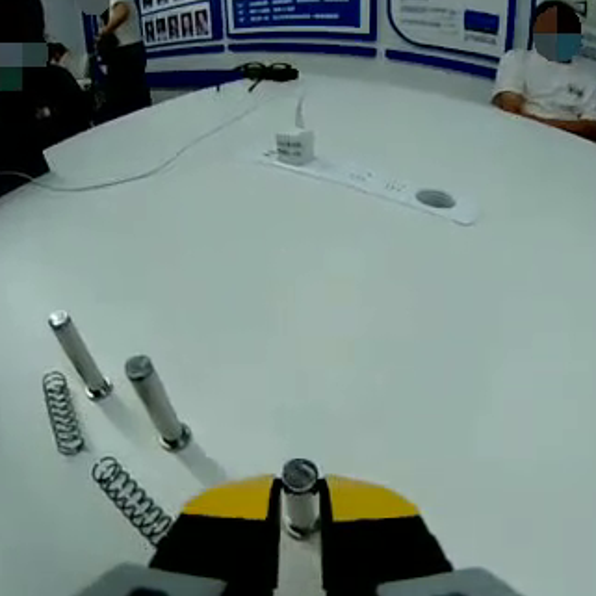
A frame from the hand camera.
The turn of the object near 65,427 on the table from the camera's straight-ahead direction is 34°.
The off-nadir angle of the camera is 49°.
